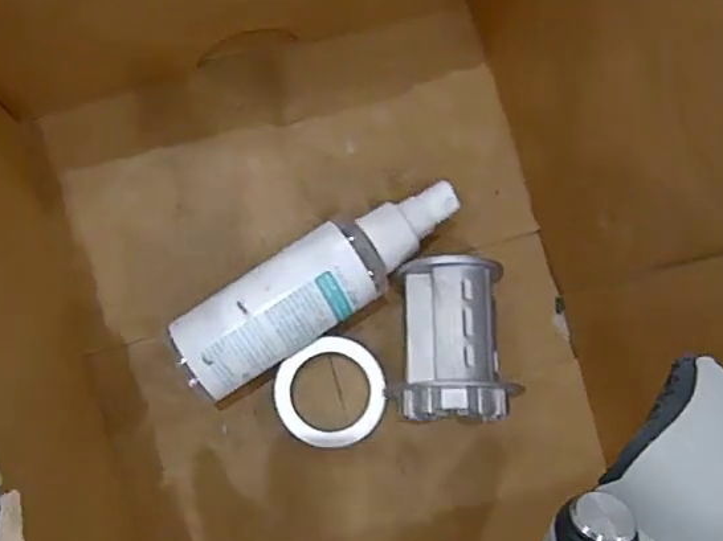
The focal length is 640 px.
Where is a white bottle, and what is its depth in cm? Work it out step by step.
Location: (333, 271)
Edges: (187, 368), (453, 191)
Size in the image = sqrt((453 - 187)^2 + (368 - 191)^2) = 320 px
True size ≈ 13.9 cm
Distance = focal length * true size / size in the image = 640 * 13.9 / 320 = 27.8 cm
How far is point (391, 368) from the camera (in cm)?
29.3
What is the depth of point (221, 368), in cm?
26.6
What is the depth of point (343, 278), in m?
0.263
